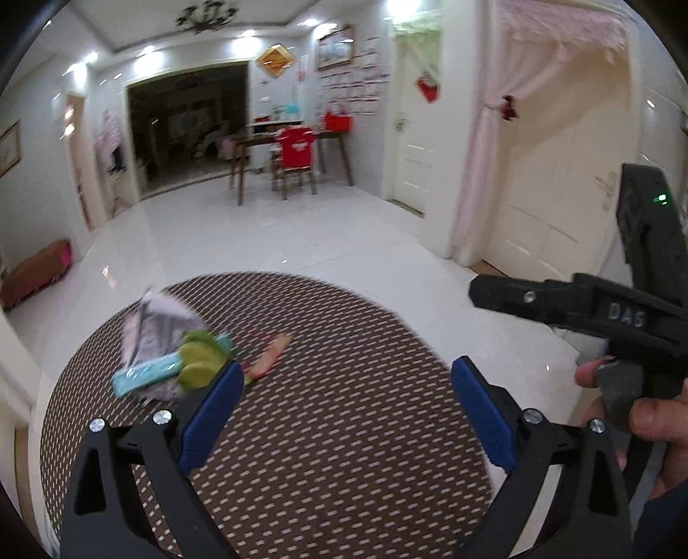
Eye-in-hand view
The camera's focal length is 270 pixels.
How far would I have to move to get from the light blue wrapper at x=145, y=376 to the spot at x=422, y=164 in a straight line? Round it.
approximately 2.7 metres

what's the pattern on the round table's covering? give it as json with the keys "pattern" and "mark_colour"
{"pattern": "rows of short dashes", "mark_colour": "whitish"}

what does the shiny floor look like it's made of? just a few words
glossy tile

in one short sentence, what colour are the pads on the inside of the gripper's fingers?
the pads are blue.

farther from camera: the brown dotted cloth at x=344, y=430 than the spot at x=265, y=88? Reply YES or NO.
NO

